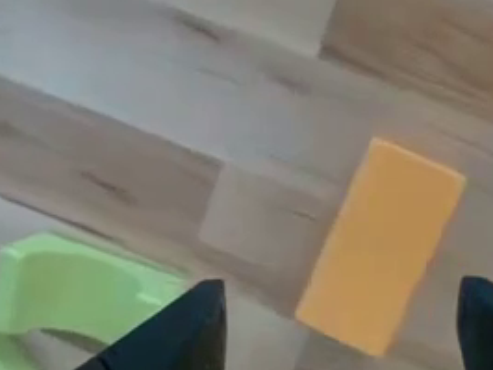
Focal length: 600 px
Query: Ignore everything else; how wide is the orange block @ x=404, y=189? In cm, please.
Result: 3
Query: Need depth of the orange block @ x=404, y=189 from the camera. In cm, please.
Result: 17
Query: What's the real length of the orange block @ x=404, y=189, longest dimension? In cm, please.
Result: 6
